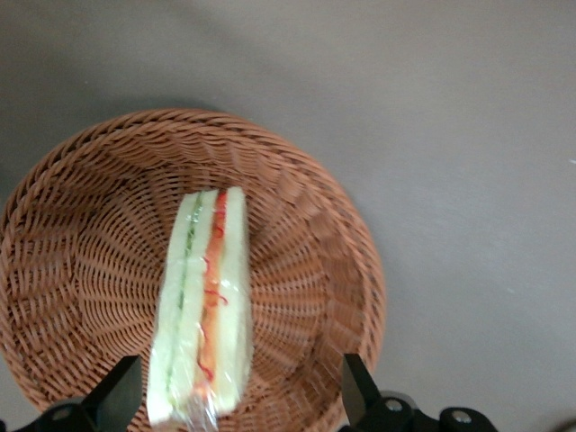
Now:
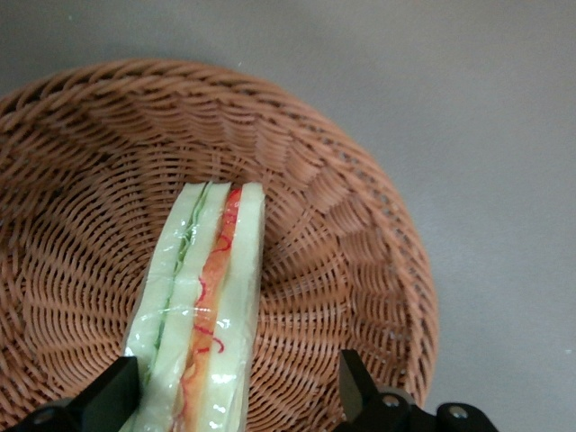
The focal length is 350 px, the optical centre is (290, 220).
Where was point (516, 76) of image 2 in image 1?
[431, 77]
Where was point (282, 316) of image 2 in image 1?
[271, 286]
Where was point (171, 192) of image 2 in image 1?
[175, 201]
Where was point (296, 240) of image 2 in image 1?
[274, 227]
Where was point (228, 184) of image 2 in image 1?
[216, 191]
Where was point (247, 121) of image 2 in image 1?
[221, 143]
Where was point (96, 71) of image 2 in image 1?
[112, 124]
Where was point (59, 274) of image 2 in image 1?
[102, 273]
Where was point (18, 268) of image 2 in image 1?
[71, 273]
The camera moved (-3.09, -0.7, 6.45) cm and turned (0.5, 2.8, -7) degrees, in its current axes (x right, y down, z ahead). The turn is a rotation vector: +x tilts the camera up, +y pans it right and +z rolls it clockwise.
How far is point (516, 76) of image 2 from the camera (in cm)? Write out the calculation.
Same point in image 1: (431, 77)
Lens distortion: small
With the camera's turn undone = (431, 77) rotated by (-0.5, -2.8, 7) degrees = (427, 100)
Shift in x = 427 - 516 = -89 px
Pixels from centre = 427 - 290 = 137 px
Depth = (focal length × move right - pixels from centre × move ahead) / shift = (350 × (-3.09) - 137 × 6.45) / (-89) = (-1081.5 - 883.65) / (-89) = -1965.15 / (-89) = 22.1 cm
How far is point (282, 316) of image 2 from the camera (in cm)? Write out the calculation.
Same point in image 1: (271, 286)
Lens distortion: small
With the camera's turn undone = (271, 286) rotated by (-0.5, -2.8, 7) degrees = (246, 286)
Shift in x = 246 - 282 = -36 px
Pixels from centre = 246 - 290 = -44 px
Depth = (focal length × move right - pixels from centre × move ahead) / shift = (350 × (-3.09) - (-44) × 6.45) / (-36) = (-1081.5 - (-283.8)) / (-36) = -797.7 / (-36) = 22.2 cm
